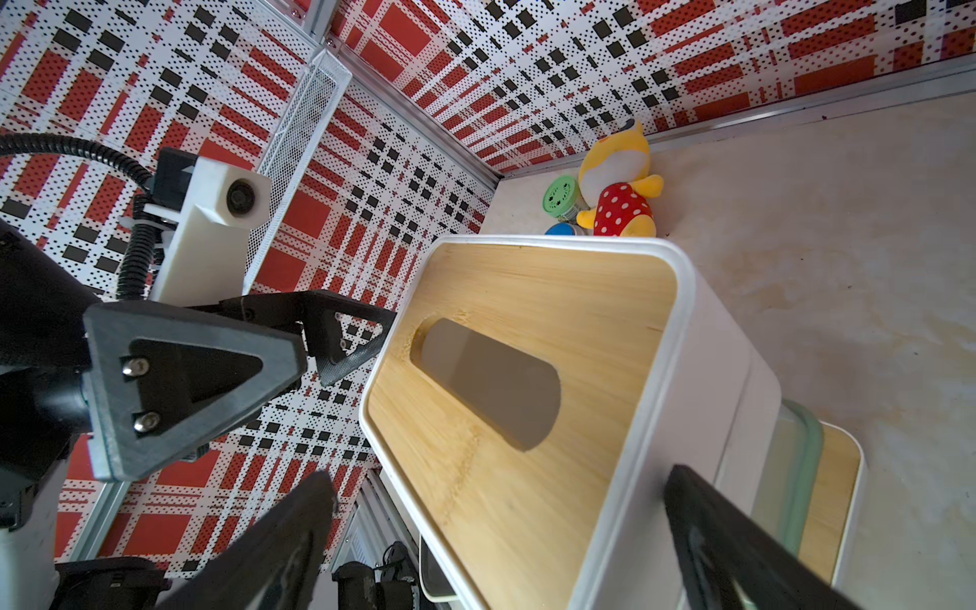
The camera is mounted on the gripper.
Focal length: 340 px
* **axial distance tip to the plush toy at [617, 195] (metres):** 0.41
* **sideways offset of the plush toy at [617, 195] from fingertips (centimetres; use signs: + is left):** -17
